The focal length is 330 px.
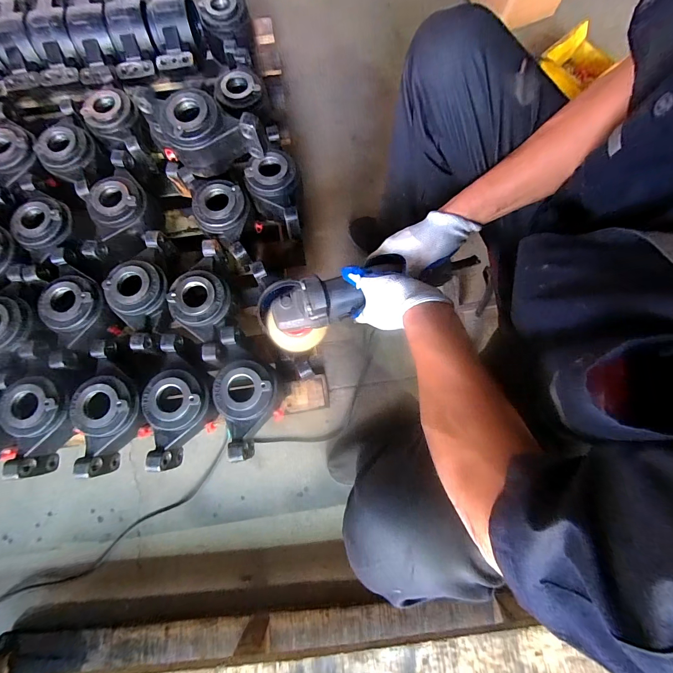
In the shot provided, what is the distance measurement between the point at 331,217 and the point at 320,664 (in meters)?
0.897

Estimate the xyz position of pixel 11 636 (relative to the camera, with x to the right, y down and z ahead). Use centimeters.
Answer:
(-63.3, 58.5, 64.3)

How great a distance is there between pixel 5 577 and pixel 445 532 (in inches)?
36.50

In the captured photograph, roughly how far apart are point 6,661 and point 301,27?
5.362 feet

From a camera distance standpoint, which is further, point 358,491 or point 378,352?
point 378,352

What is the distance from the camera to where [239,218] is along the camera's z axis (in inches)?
25.03

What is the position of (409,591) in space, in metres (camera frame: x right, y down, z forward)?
(0.059, 0.206, 0.266)

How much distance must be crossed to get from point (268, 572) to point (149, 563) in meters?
0.246

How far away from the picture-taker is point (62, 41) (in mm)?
731

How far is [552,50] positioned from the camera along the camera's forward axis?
0.839m

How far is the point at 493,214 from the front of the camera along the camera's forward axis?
0.416 meters

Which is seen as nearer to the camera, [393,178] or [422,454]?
[422,454]

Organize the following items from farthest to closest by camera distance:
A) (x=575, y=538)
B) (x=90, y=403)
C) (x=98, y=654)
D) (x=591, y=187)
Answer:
(x=98, y=654)
(x=90, y=403)
(x=591, y=187)
(x=575, y=538)

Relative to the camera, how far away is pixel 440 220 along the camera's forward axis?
0.422m

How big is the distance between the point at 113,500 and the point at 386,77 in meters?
1.303

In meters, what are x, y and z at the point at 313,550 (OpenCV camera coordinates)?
(-0.047, 0.441, 0.678)

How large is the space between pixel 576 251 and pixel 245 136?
1.876 feet

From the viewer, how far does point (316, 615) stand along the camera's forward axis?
0.644 metres

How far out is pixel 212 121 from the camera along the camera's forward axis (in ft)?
1.861

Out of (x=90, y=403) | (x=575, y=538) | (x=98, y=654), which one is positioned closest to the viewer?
(x=575, y=538)

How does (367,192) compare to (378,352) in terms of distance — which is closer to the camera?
(378,352)

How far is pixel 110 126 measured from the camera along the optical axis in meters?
0.680

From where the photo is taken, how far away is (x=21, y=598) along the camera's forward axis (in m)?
0.661
